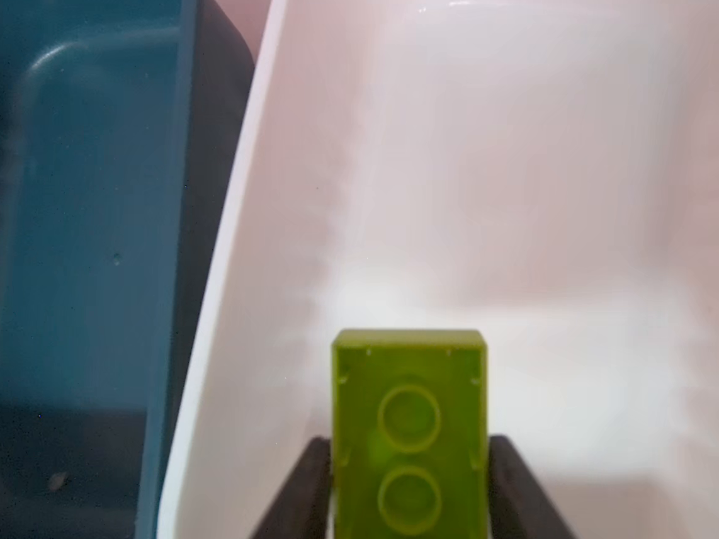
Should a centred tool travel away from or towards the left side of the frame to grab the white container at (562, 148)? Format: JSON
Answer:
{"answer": "away from"}
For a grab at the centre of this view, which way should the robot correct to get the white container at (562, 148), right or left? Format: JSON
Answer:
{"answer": "right"}
